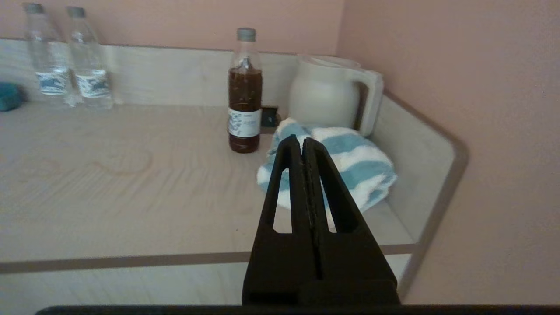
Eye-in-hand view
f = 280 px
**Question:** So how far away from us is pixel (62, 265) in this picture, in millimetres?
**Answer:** Its depth is about 323 mm.

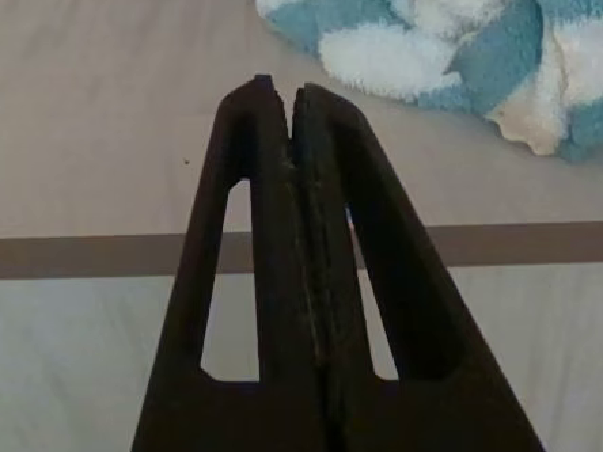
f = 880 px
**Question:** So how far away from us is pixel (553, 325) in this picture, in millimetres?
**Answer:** Its depth is about 327 mm.

